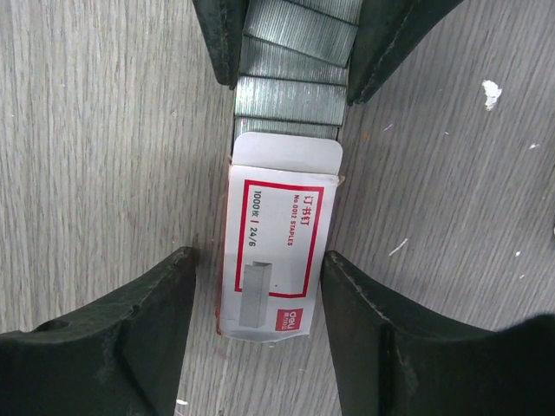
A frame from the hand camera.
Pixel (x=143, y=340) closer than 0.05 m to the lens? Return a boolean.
false
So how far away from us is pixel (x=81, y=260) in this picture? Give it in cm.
14.8 cm
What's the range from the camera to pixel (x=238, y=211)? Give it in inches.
4.9 in
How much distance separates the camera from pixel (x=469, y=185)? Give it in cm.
14.6 cm
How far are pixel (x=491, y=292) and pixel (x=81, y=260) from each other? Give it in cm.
17.2 cm
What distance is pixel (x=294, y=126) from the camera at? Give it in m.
0.120 m
